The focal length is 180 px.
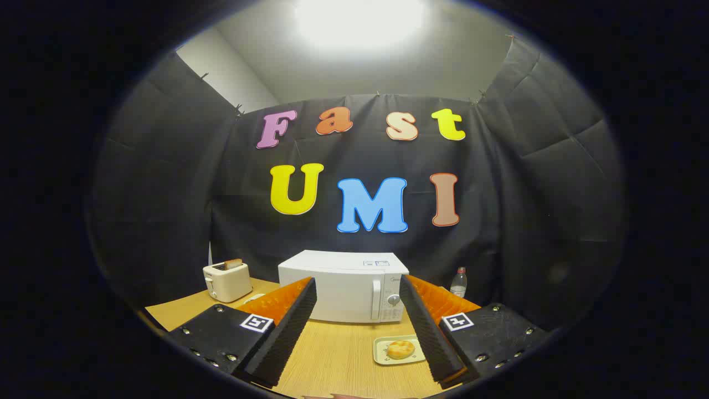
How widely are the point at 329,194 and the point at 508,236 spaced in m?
0.945

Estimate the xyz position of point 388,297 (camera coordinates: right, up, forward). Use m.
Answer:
(0.086, -0.310, 0.475)

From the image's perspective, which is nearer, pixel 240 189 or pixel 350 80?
pixel 240 189

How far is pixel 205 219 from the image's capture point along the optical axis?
2.778 feet

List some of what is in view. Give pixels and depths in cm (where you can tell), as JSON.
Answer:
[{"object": "clear water bottle", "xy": [458, 282]}, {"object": "small pale tray", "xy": [388, 354]}, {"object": "white microwave", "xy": [343, 285], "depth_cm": 48.1}, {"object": "light wooden table", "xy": [338, 354]}, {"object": "cream toaster", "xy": [225, 281], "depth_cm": 49.2}, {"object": "vertical handle", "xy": [376, 299], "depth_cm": 46.5}]

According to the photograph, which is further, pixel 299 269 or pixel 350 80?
pixel 350 80

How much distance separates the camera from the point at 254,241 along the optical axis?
878mm

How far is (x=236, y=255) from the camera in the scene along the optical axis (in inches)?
34.17

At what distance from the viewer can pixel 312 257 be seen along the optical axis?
0.647 metres

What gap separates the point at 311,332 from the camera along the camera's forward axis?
419 mm

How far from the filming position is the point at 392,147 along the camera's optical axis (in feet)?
3.051

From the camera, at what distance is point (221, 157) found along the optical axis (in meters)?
0.975

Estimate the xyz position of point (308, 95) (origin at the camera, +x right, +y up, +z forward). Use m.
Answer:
(-0.766, 1.946, 2.185)

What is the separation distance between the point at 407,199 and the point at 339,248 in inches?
16.97

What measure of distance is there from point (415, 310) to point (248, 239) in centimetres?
103.9

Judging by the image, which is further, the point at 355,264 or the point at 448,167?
the point at 448,167

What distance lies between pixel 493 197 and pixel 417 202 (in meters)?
0.426

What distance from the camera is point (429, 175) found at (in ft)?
2.865
